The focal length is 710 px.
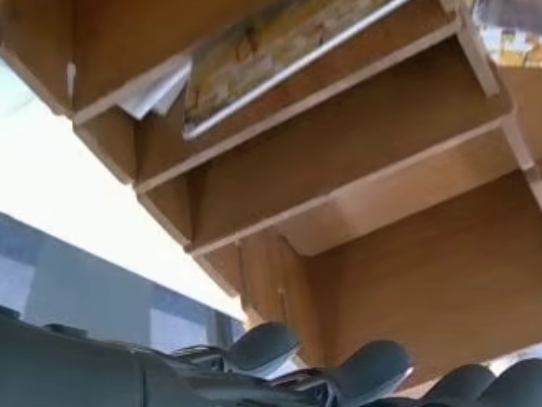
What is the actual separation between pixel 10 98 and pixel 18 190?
4.19 inches

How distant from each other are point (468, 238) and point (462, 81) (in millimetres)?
80

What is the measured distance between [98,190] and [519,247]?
0.700 ft

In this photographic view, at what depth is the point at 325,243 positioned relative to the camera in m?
0.276

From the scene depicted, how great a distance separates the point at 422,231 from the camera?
0.855ft

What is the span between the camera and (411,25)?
6.76 inches

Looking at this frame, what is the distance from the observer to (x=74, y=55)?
0.202 meters

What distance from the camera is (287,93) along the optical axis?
0.186m

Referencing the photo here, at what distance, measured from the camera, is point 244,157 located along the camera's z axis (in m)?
0.221

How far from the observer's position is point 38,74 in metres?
0.187

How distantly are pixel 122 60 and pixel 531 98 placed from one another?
0.431 feet

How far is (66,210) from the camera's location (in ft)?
1.223

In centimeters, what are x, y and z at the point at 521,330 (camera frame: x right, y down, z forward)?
(8.3, 4.2, 22.5)

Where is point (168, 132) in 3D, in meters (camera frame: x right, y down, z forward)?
(-0.028, -0.020, 0.205)

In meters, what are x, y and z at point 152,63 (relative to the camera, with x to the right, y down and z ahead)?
(-0.029, -0.035, 0.182)

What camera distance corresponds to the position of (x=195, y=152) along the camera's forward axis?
19.7cm
